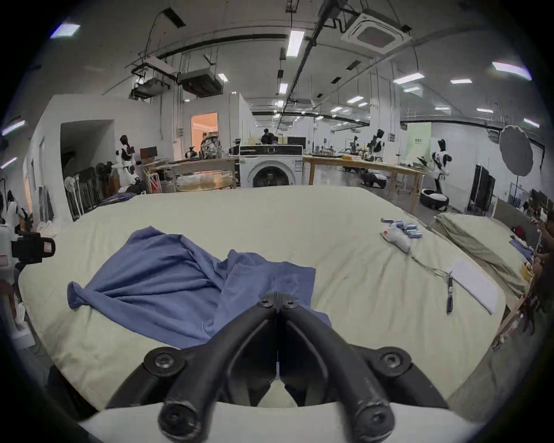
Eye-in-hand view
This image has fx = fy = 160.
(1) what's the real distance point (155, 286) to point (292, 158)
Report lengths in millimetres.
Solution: 1408 millimetres
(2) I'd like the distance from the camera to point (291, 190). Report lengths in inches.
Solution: 36.9 inches
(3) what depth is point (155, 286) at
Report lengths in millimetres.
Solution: 278 millimetres
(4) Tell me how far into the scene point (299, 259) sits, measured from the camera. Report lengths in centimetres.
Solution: 38.8 centimetres
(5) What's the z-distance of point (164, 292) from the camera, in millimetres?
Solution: 272 millimetres
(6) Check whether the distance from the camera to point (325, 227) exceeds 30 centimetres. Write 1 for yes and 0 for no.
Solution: 1
